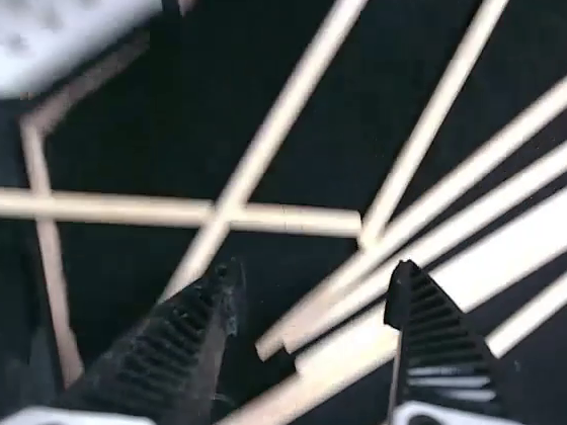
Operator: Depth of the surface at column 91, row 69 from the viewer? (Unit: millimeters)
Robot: 134 millimeters
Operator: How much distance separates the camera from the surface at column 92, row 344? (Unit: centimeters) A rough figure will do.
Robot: 16 centimeters
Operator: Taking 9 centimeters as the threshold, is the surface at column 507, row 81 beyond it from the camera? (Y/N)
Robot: Y
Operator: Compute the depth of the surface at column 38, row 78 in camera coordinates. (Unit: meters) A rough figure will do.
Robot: 0.12 meters
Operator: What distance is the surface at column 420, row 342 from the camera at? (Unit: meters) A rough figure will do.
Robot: 0.10 meters
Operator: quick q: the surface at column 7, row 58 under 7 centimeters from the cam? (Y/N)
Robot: N
